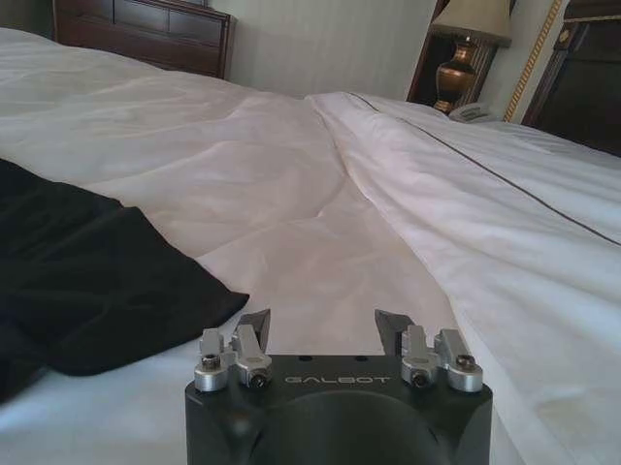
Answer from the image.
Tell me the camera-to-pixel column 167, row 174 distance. Somewhere near 46.3 centimeters.
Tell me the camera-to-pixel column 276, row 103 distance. Somewhere near 103.0 centimeters.
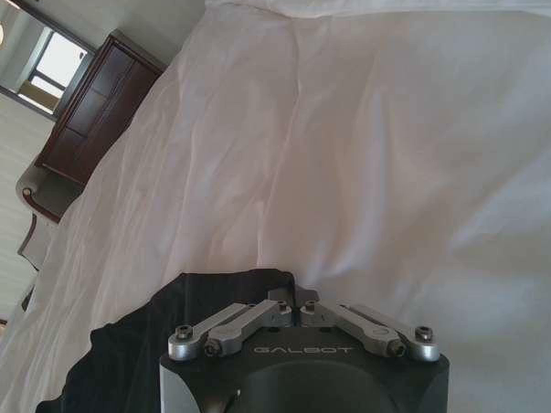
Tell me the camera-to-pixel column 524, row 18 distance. Somewhere near 19.1 centimeters.
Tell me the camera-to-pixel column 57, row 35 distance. Somewhere near 270.7 centimeters.
